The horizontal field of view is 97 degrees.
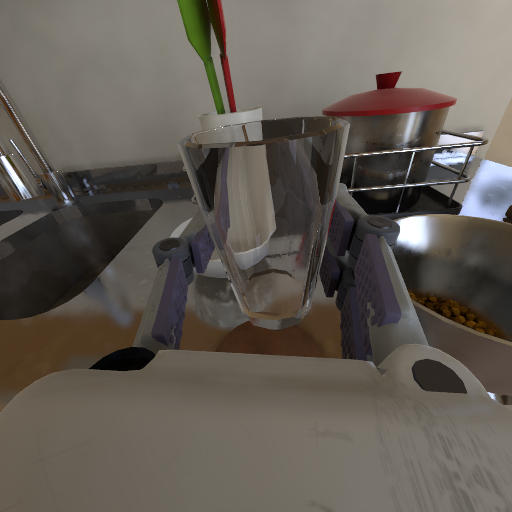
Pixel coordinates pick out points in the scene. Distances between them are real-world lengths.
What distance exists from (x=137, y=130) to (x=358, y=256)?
72.2 centimetres

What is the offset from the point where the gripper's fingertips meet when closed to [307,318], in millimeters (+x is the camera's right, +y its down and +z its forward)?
(46, 80, 105)

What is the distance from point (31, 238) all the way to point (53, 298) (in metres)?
0.154

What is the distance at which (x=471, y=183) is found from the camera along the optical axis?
1.535 ft

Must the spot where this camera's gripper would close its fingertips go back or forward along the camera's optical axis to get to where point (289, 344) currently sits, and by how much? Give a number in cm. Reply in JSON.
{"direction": "forward", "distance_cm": 7.7}

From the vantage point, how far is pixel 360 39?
0.498 m

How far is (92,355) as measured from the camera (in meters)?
0.224

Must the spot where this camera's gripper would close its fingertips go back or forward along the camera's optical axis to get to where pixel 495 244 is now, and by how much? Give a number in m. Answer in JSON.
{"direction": "forward", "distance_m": 0.068}

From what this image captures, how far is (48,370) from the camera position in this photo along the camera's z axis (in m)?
0.215

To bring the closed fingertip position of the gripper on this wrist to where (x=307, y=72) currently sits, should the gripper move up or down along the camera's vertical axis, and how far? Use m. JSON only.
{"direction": "up", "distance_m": 0.416}

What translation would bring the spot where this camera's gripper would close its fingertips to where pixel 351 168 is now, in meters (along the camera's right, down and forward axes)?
(0.146, -0.124, 0.233)

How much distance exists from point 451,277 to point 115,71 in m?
0.771

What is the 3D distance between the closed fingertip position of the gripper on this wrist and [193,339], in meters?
0.156

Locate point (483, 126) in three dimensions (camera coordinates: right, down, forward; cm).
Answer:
(58.8, -33.5, 58.6)

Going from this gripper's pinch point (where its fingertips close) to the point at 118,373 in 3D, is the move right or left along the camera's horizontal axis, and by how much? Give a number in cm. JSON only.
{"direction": "left", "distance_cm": 3.1}

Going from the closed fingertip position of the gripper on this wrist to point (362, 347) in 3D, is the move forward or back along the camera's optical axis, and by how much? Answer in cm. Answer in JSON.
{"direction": "back", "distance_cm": 5.6}

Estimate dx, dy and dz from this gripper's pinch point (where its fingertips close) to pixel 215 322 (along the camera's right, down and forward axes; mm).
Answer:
(-50, 86, 112)

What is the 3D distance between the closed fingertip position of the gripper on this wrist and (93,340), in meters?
0.233

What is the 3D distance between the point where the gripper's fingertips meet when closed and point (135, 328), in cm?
20.3

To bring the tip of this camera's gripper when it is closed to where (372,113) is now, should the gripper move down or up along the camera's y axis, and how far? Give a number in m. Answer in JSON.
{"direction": "up", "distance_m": 0.177}
